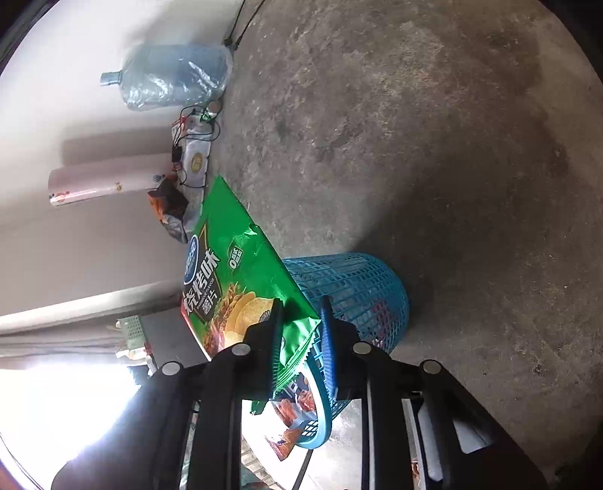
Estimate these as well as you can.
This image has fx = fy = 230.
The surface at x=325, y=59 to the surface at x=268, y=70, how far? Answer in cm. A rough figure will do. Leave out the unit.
21

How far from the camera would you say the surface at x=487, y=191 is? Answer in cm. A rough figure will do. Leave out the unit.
19

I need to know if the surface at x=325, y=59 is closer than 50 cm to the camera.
Yes.

